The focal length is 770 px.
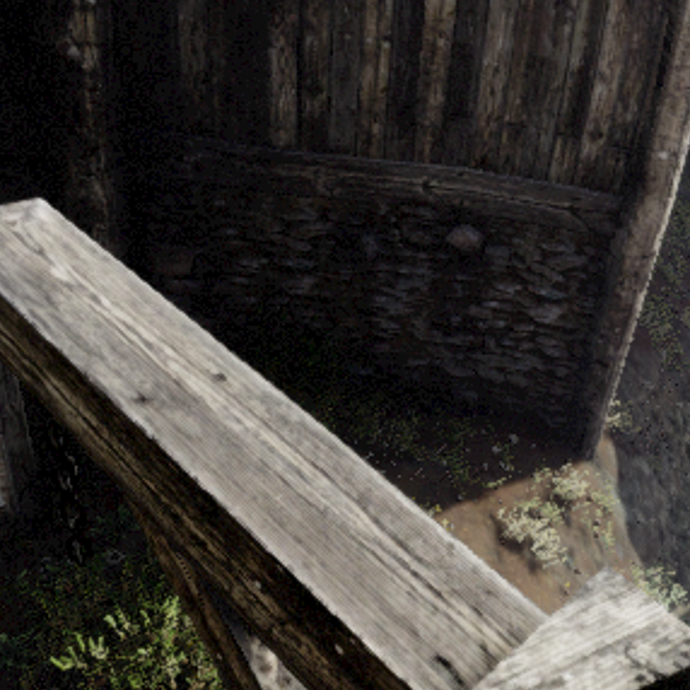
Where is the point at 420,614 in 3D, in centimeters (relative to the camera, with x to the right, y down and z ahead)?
(9, 31, 90)

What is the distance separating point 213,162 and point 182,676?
13.4 feet

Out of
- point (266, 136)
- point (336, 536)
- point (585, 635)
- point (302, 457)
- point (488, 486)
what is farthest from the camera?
point (488, 486)

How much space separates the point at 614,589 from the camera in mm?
826

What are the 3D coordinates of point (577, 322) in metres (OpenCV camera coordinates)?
(2.39, -0.24, 7.58)

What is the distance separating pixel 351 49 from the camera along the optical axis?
630 centimetres

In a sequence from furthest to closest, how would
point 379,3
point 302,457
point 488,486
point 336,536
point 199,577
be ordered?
point 488,486, point 379,3, point 199,577, point 302,457, point 336,536

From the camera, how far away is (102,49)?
6.38 meters

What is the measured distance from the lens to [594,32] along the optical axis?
595 cm

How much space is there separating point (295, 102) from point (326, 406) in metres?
2.93

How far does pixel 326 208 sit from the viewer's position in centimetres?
717

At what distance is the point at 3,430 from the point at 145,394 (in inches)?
207

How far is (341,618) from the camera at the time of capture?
90cm

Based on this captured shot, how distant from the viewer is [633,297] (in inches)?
284

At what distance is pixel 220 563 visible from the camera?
1092 millimetres

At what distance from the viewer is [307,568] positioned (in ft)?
3.12

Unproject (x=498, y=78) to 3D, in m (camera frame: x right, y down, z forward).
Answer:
(1.29, -2.21, 6.26)

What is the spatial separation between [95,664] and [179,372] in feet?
15.4

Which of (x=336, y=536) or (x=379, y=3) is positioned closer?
(x=336, y=536)

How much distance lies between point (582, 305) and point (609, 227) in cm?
90

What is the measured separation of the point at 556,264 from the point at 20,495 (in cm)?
490

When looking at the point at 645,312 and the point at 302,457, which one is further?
the point at 645,312

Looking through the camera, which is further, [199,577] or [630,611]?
[199,577]
